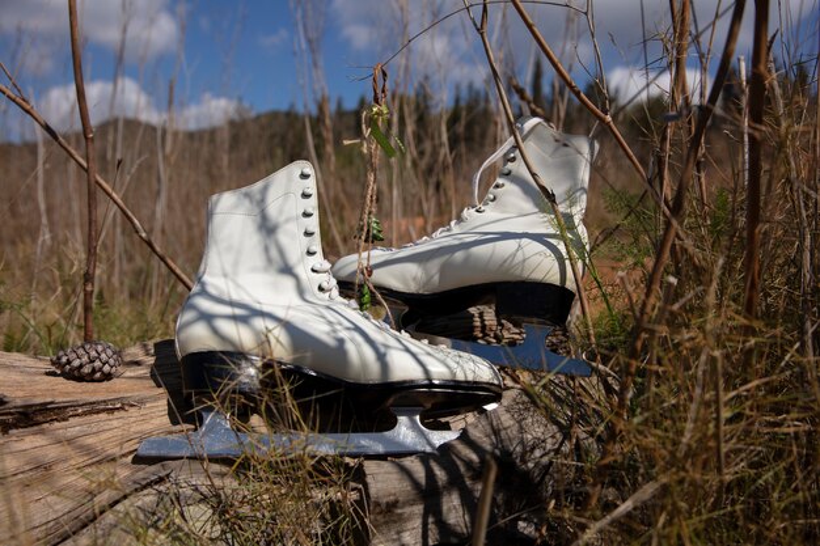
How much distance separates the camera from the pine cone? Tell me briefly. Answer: Somewhere near 36.6 in.
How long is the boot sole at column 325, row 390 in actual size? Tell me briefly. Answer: Roughly 10.3 in.
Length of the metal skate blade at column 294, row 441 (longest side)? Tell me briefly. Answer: 10.2 in.
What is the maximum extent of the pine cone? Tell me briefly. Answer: 2.6 in or so.
